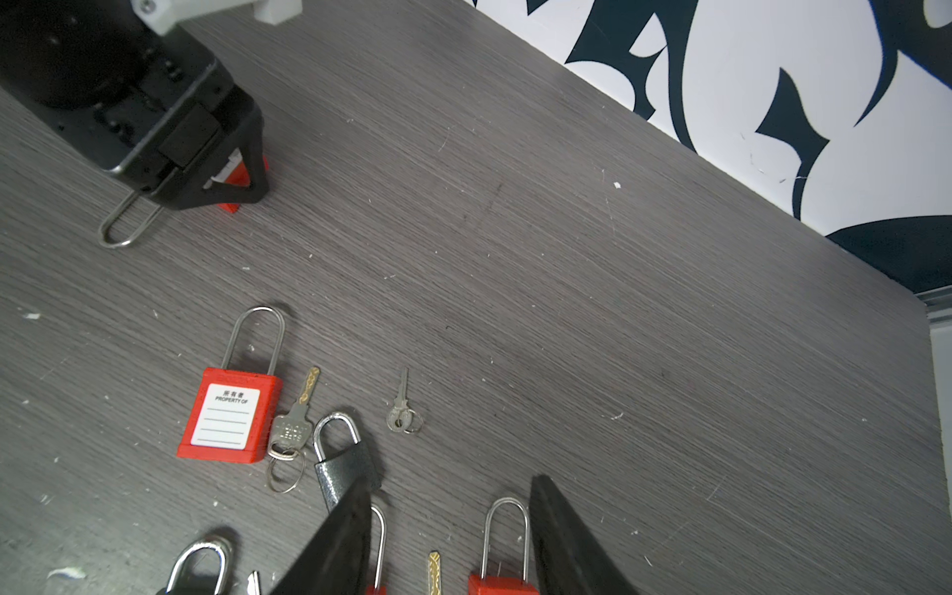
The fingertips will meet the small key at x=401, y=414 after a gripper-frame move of 0.03 m left, 0.08 m down and 0.11 m forward.
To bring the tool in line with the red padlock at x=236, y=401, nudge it left.
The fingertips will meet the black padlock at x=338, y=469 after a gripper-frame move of 0.07 m left, 0.09 m down and 0.07 m forward.
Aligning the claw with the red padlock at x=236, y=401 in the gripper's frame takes 0.12 m left and 0.05 m down.
